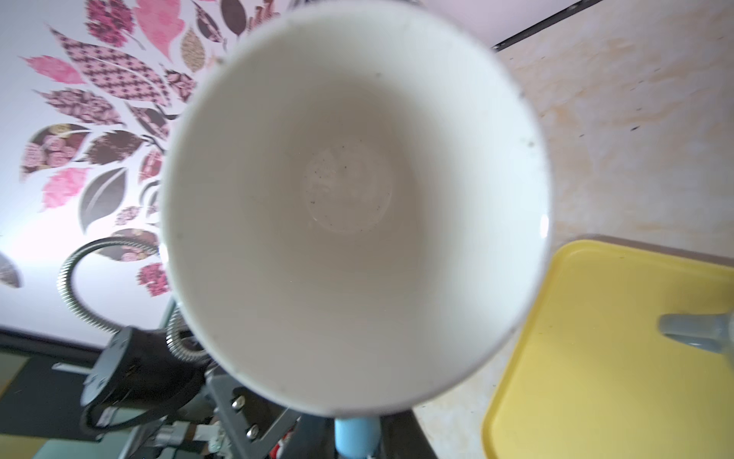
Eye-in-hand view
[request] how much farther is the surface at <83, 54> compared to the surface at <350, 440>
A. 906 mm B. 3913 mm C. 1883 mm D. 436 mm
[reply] D. 436 mm
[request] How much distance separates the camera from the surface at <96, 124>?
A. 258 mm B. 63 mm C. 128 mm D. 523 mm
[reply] D. 523 mm
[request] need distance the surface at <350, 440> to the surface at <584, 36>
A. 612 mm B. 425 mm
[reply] A. 612 mm
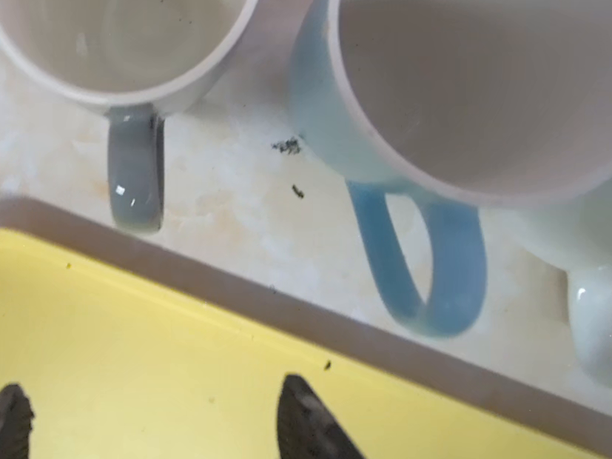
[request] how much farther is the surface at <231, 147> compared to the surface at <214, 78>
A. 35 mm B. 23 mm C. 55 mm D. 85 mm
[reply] D. 85 mm
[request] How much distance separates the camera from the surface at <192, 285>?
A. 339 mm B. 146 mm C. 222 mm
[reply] C. 222 mm
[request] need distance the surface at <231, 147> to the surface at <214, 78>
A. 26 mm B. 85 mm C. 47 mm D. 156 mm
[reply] B. 85 mm
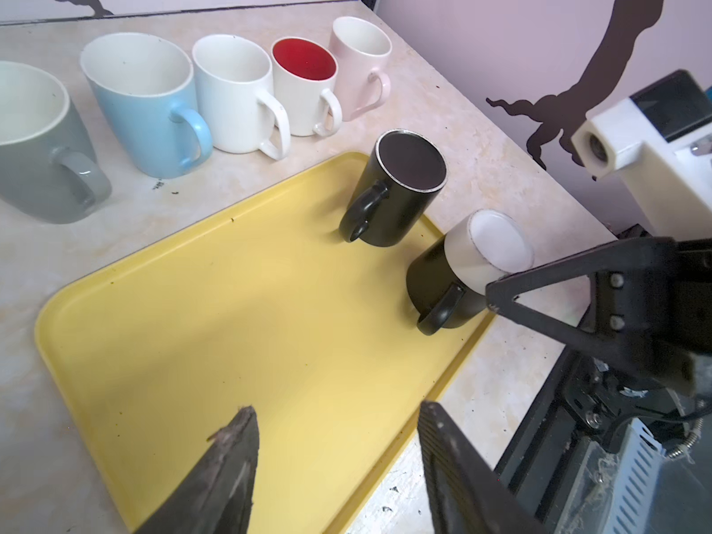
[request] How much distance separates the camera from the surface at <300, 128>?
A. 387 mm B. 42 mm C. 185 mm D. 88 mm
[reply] A. 387 mm
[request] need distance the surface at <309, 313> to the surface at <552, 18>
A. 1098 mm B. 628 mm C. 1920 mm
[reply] B. 628 mm
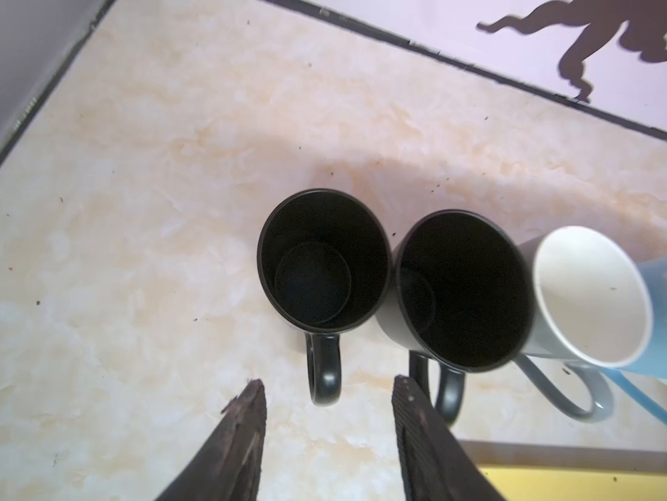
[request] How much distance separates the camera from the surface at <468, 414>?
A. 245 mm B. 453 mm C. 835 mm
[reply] A. 245 mm
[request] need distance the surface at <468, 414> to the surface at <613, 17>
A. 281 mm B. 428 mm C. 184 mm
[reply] B. 428 mm
